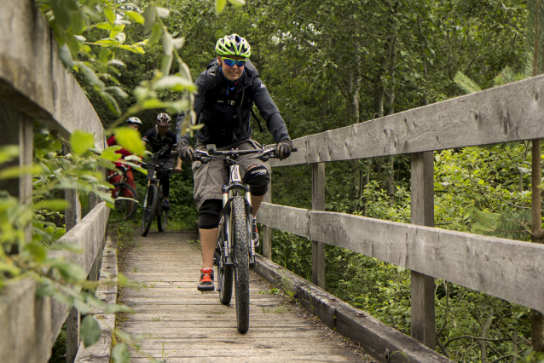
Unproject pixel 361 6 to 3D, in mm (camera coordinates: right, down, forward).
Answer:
(1969, -3835, 11484)

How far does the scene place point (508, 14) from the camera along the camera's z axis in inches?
464

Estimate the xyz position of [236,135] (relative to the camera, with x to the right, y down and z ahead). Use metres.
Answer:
(-0.28, -0.37, 4.18)

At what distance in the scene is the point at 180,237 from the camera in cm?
906

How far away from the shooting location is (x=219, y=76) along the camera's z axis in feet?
12.8

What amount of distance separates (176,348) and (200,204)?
123cm

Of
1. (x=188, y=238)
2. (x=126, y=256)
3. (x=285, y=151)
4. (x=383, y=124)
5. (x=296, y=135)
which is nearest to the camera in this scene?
(x=383, y=124)

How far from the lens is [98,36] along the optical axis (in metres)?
12.8

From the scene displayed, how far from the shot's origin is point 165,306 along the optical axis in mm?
4023

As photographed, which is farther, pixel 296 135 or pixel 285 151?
pixel 296 135

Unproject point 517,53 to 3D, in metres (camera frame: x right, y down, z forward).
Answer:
(5.68, -2.97, 12.15)

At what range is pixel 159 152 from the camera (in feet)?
29.3

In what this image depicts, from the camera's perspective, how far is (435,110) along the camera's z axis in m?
2.39

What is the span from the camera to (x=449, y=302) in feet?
14.3

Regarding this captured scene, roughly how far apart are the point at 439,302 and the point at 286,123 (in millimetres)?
10258

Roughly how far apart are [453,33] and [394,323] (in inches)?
389

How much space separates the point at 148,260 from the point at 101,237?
3.34 m

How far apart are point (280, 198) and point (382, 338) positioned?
435 inches

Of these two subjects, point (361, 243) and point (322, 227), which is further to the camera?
point (322, 227)

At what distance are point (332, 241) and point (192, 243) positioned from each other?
4981 millimetres

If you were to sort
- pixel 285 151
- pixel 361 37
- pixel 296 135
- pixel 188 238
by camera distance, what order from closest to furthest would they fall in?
pixel 285 151
pixel 188 238
pixel 361 37
pixel 296 135

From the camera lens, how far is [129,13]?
1.28 m

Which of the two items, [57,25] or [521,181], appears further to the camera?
[521,181]
